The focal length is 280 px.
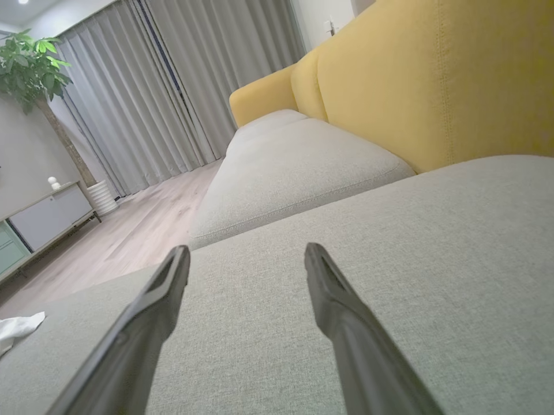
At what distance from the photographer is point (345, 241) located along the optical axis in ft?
1.14

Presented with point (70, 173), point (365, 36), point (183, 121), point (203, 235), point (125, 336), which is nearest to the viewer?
point (125, 336)

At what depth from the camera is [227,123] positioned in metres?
3.66

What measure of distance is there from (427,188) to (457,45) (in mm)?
272

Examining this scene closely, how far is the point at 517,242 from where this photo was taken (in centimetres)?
26.7

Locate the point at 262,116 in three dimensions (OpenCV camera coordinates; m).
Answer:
(-0.134, -0.814, 2.631)

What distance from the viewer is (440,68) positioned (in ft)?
1.77

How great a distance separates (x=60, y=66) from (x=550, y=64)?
13.330 feet

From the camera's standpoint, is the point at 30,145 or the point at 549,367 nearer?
the point at 549,367

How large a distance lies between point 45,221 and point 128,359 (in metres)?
2.85

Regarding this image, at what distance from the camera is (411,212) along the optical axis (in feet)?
1.19

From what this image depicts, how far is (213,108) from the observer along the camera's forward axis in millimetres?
3587

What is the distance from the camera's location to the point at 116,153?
366.8cm

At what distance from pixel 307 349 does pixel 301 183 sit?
48.3cm

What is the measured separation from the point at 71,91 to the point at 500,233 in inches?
173.39

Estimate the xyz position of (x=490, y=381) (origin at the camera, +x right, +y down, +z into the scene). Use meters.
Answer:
(0.129, 0.105, 0.173)

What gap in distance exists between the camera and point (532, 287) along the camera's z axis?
0.726 feet

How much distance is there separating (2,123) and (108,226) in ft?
4.64

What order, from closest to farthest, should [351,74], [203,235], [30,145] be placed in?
[203,235] < [351,74] < [30,145]

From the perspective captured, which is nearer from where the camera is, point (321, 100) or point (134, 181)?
point (321, 100)

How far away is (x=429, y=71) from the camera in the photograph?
1.827 ft

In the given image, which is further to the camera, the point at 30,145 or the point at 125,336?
the point at 30,145

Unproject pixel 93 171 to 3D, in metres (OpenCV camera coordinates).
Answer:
(-2.395, -0.483, 3.506)
